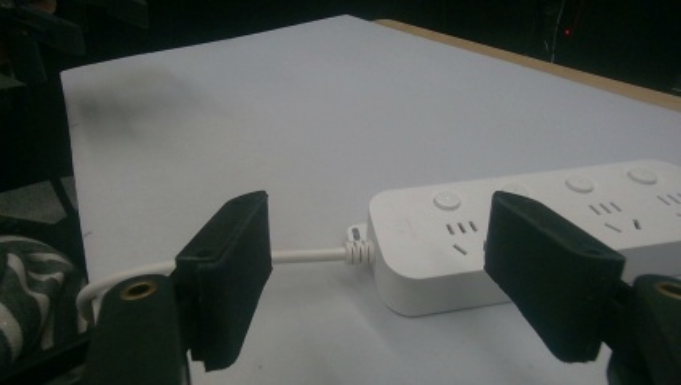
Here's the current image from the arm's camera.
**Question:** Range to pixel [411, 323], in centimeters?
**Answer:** Its depth is about 17.5 centimeters.

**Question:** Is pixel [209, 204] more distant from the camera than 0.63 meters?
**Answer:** no

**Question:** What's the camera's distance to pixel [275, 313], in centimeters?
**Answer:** Looks like 18.2 centimeters.

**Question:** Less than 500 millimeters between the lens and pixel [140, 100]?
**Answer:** yes

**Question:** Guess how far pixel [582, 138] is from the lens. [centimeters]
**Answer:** About 30.8 centimeters.

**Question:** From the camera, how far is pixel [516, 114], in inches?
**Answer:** Around 13.7 inches.

